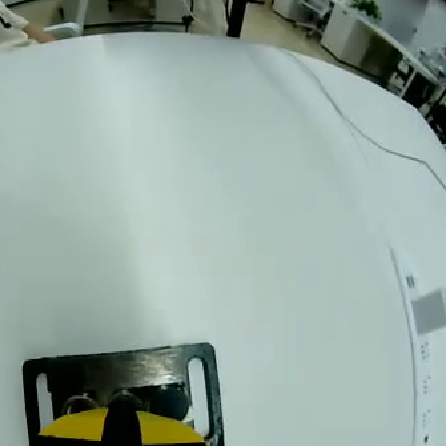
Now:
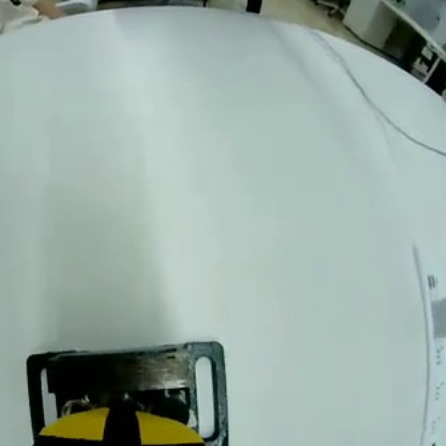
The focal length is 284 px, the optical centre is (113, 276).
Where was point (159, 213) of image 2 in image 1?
[147, 224]
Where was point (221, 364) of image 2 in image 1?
[213, 364]
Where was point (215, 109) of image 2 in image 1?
[198, 128]
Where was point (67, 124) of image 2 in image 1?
[59, 142]
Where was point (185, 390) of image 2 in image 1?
[182, 387]
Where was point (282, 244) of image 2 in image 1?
[265, 250]
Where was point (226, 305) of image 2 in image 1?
[214, 308]
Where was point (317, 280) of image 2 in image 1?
[299, 282]
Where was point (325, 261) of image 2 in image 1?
[306, 265]
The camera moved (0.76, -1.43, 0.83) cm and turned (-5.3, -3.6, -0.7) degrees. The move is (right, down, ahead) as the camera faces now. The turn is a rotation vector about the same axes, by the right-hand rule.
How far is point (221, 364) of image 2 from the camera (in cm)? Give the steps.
Match in image 1: (213, 364)
Lens distortion: too large to triangulate
Depth ≈ 17.4 cm
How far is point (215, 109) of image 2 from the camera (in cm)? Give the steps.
Match in image 1: (198, 128)
Lens distortion: too large to triangulate
Depth ≈ 23.0 cm
